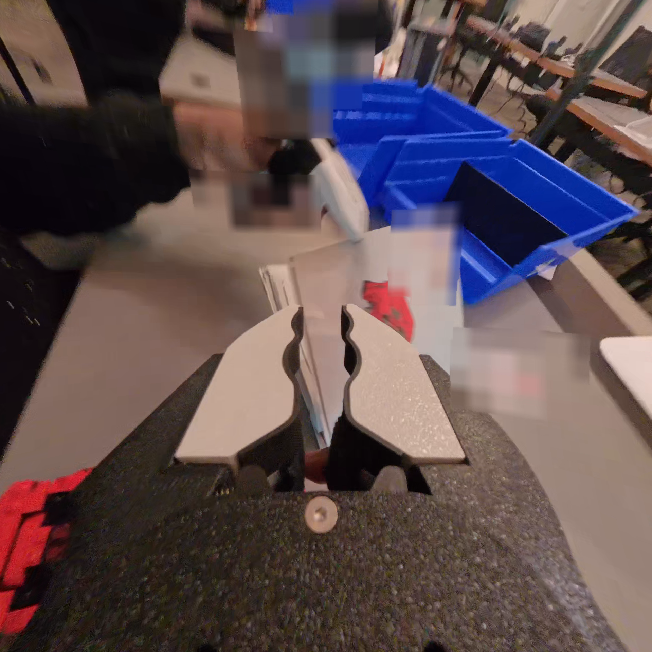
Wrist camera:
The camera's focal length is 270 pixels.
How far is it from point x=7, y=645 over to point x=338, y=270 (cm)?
The distance is about 26.8 centimetres.

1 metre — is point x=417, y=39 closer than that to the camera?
yes

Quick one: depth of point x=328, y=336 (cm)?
It's roughly 19.7 centimetres from the lens.

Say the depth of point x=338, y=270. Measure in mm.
Point x=338, y=270 sits about 199 millimetres away.

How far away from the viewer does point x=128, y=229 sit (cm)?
It's roughly 31.1 centimetres from the lens.

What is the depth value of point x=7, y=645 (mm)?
Approximately 137 millimetres.

